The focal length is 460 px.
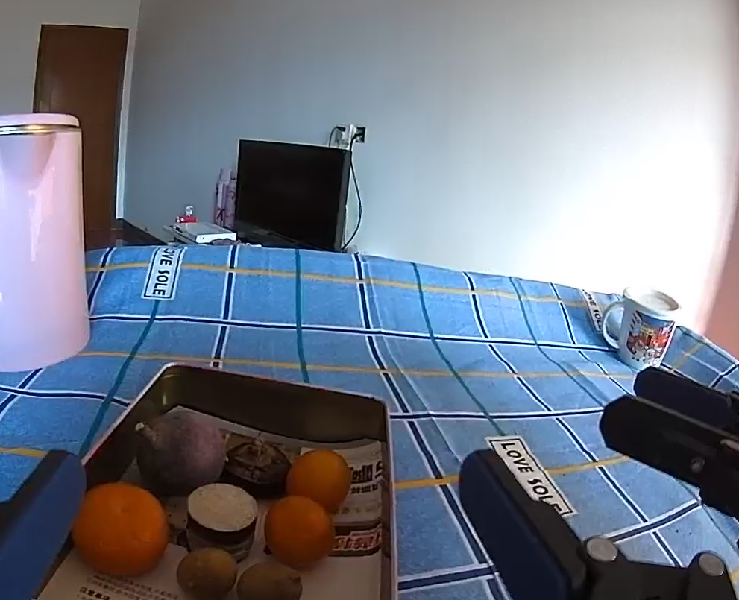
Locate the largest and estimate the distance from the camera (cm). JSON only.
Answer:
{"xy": [121, 528], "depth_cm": 15.6}

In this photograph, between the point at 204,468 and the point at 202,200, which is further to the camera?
the point at 202,200

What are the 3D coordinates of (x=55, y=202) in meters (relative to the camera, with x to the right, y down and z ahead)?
(-0.245, -0.083, 0.296)

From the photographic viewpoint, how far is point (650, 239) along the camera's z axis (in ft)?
3.777

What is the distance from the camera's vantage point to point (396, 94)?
169.9cm

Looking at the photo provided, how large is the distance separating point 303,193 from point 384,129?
0.438m

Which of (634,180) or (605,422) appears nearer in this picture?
(605,422)

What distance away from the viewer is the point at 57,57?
2986 millimetres

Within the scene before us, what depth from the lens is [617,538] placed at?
24.8cm

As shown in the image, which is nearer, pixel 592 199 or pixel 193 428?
pixel 193 428

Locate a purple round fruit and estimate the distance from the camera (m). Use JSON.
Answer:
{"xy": [180, 453], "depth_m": 0.206}

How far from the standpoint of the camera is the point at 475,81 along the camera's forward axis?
4.781ft

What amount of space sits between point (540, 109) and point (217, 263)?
48.97 inches

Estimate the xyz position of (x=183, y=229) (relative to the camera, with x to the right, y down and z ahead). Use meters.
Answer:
(-0.968, -0.386, 2.250)

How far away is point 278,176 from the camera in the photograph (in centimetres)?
199.5

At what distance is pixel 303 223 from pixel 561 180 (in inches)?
42.62

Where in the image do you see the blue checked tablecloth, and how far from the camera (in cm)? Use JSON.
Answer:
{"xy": [432, 336], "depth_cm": 52.8}

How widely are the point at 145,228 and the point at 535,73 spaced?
11.157 feet

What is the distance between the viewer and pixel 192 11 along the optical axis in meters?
2.699

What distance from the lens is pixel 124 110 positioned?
12.098ft
